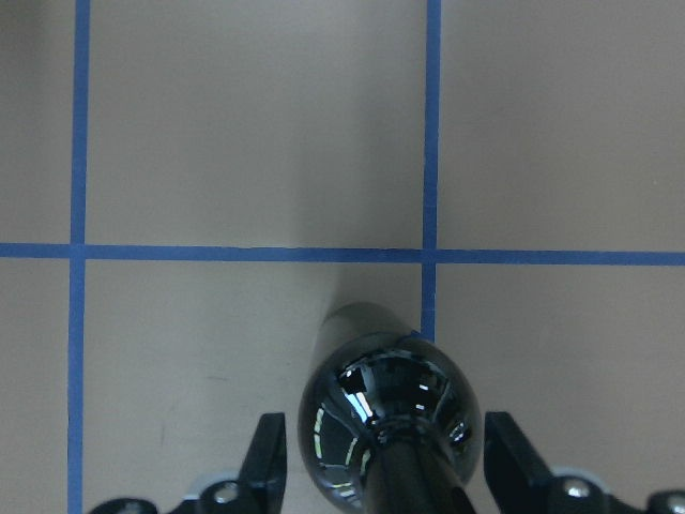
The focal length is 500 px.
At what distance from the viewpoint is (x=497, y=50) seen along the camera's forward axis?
13.63 inches

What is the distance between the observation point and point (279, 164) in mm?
341

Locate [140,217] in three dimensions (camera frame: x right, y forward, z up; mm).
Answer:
(-140, 337, 26)

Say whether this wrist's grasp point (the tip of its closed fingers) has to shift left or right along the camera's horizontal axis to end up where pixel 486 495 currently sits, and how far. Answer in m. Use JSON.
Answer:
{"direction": "right", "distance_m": 0.023}

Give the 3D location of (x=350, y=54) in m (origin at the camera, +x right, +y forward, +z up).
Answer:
(0.002, 0.342, 0.140)

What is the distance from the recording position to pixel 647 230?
0.351m

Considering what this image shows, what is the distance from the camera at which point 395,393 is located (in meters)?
0.180

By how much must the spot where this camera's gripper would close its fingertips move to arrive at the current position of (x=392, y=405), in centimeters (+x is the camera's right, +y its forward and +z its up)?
(0.4, 1.6, 0.5)

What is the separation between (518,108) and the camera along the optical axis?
0.347 meters

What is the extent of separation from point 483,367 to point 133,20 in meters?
0.339

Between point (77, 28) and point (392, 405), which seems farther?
point (77, 28)

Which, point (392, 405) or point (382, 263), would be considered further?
point (382, 263)

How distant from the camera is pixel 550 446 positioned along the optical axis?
350 millimetres

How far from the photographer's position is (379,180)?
13.53 inches

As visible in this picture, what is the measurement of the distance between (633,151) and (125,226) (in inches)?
14.08

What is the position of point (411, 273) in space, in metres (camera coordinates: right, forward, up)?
(0.045, 0.345, -0.012)

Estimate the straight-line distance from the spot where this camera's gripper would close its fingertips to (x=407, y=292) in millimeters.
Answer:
189

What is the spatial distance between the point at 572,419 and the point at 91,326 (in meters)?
0.340

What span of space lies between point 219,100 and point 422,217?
0.161 m

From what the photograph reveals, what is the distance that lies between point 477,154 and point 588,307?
13.4 cm

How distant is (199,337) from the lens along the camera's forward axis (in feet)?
1.112

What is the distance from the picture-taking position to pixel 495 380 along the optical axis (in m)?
0.348

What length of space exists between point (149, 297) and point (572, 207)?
300 mm

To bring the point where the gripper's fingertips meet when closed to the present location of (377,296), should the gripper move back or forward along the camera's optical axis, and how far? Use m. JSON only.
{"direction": "forward", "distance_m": 0.183}
